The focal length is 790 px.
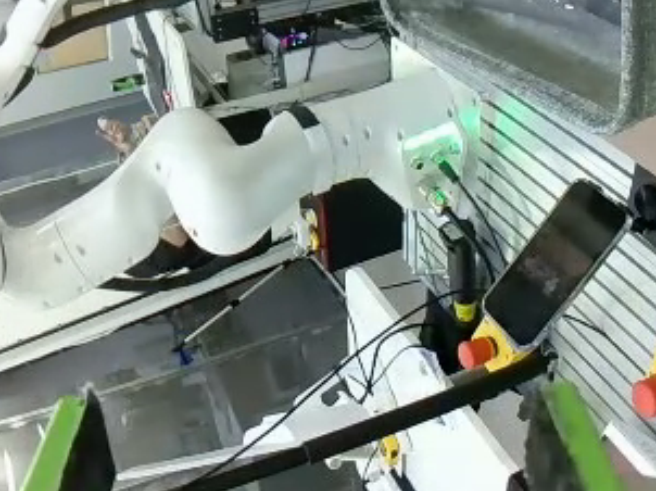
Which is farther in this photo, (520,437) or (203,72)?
(203,72)

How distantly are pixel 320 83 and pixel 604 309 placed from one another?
1.92 metres

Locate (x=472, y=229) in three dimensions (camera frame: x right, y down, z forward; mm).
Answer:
(198, -21, 1064)

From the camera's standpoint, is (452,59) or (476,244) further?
(476,244)

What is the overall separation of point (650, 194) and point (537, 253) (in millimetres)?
125

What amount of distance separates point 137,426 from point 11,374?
70.3 cm

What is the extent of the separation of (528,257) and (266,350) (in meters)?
3.31

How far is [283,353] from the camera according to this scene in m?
3.97

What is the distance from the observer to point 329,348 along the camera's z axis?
3987mm

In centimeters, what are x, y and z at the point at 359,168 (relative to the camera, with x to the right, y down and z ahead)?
(4.2, -10.2, 103.8)

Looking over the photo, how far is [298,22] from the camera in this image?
2.43 m

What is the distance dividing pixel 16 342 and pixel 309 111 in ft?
9.23

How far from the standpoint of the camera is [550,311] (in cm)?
70.6

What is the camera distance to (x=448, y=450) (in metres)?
1.10

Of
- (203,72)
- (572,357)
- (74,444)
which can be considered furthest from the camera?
(203,72)

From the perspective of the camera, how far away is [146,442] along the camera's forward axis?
3.56 meters

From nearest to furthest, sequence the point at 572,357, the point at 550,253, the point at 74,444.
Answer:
the point at 74,444 < the point at 550,253 < the point at 572,357

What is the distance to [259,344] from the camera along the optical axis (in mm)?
3986

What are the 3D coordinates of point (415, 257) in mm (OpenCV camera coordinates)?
(142, 20, 1260)

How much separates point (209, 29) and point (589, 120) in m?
2.00

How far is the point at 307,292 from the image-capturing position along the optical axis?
420.9 centimetres

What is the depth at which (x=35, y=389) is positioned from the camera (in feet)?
11.99

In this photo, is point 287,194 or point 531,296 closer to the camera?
point 531,296
